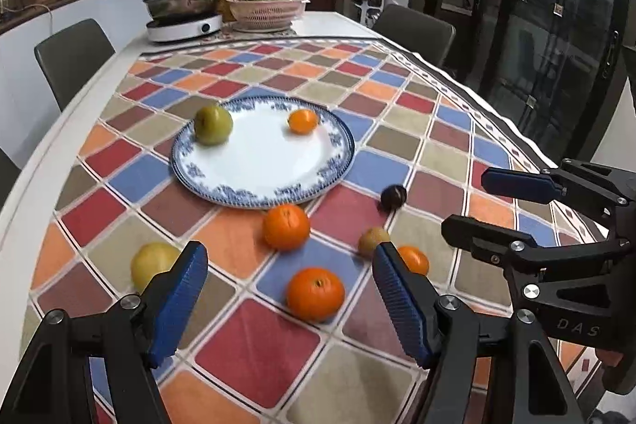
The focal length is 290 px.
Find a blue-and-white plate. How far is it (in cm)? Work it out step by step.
Position in the image: (265, 165)
Edges: (171, 156), (354, 148)
Size in the image = √((354 - 171)² + (156 - 148)²) = 183 px
Real size ≈ 21.2 cm
Distance = focal length · real size / size in the image = 290 · 21.2 / 183 = 33.6 cm
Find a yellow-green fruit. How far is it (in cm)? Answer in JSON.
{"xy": [155, 258], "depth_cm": 17.6}
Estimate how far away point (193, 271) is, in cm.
10.1
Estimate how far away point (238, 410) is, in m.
0.14
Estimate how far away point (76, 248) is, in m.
0.22
